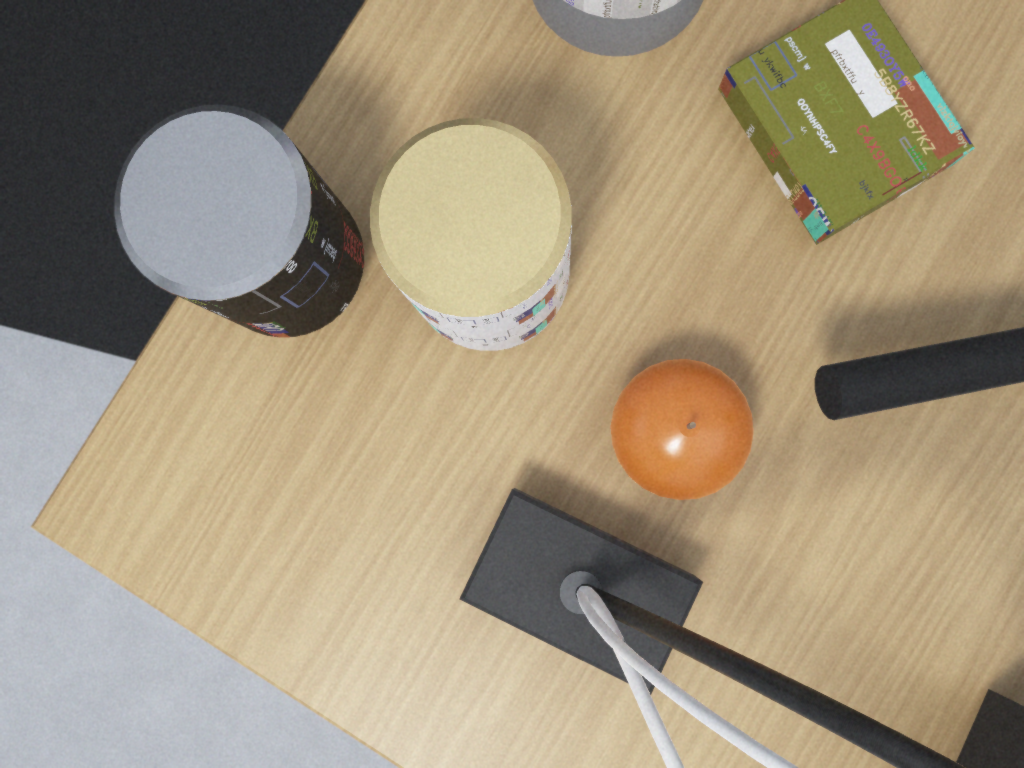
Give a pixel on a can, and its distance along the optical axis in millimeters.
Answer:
(475, 231), 361 millimeters

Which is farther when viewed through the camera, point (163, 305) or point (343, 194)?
point (163, 305)

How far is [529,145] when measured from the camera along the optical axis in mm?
363

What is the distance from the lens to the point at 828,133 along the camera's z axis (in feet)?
1.453

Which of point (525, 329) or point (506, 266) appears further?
point (525, 329)

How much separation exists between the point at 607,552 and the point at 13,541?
121.8 centimetres

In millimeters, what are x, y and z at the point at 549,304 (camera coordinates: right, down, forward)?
(16, -33, 415)

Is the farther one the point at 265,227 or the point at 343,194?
the point at 343,194

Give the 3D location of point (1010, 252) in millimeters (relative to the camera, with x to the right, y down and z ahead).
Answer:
(229, -60, 460)

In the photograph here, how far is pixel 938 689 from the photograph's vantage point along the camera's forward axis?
0.445 m

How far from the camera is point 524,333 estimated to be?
436mm

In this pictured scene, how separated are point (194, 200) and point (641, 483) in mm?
211

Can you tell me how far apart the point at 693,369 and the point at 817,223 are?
9.5 cm

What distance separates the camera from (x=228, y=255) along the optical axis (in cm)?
36.4

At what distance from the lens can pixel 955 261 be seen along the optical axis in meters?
0.461

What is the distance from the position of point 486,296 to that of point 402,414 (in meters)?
0.125

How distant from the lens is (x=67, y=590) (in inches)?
54.23

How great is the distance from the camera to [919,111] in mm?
442
